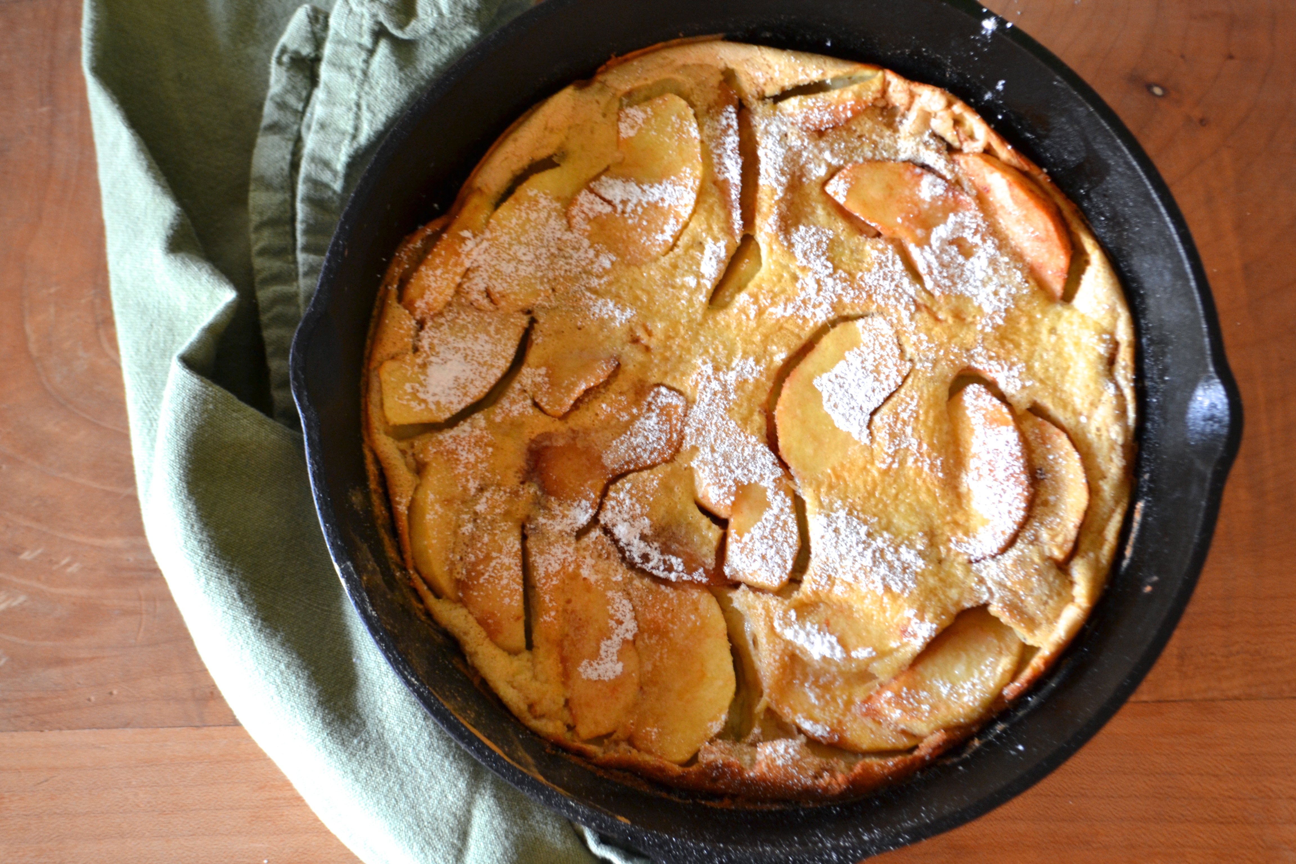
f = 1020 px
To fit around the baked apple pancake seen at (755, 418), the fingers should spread 9in.
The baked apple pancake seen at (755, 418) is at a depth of 12in.
